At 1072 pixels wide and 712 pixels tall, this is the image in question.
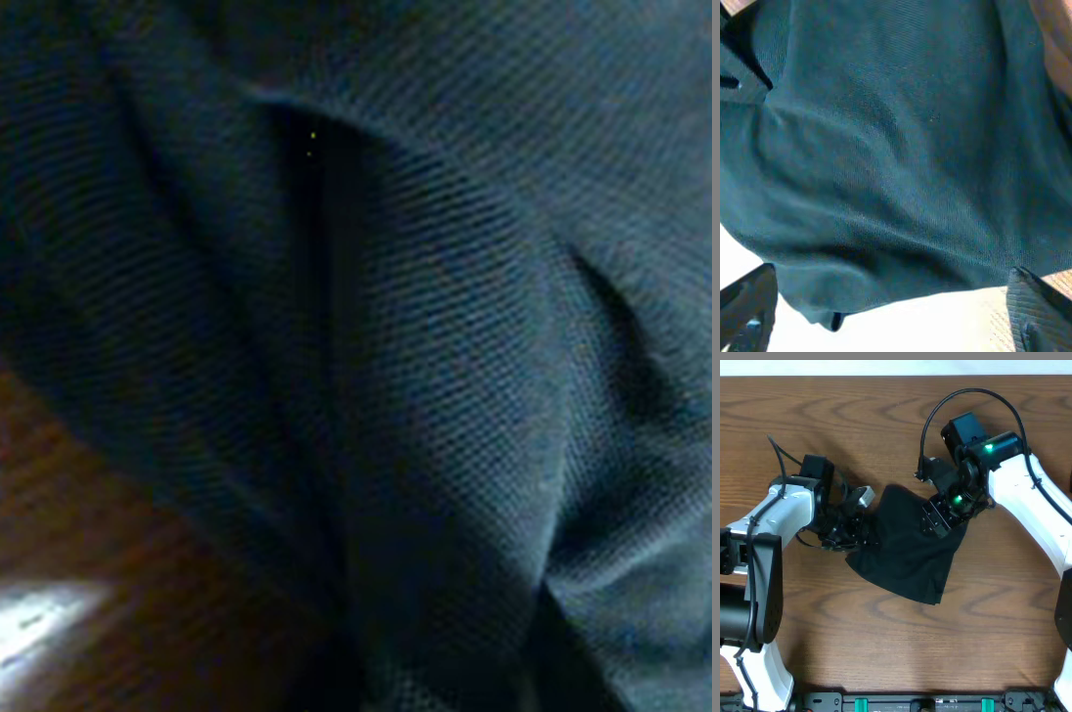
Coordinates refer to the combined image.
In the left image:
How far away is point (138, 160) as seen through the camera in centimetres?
7.7

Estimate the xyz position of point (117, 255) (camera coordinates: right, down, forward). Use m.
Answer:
(-0.025, -0.011, 0.077)

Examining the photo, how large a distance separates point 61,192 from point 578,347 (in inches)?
2.28

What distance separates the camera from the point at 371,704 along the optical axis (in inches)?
2.50

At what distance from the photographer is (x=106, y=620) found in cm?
10.2

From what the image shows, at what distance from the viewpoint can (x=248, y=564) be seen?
9.3 cm

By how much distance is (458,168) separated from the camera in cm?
6.5

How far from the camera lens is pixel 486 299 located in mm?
68

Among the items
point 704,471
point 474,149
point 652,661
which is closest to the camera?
point 474,149

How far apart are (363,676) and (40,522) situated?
0.049 meters

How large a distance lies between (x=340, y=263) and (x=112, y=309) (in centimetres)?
2.5

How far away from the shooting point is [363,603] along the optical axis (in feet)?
0.254

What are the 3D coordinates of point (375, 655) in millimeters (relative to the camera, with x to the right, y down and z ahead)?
(2, 30, 69)

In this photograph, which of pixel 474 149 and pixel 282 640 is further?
pixel 282 640

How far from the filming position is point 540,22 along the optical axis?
65mm

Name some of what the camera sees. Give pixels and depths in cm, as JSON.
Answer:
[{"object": "black shirt", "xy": [560, 332], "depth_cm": 7.5}]

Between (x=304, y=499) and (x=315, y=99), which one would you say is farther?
(x=304, y=499)

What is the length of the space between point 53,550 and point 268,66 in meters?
0.067
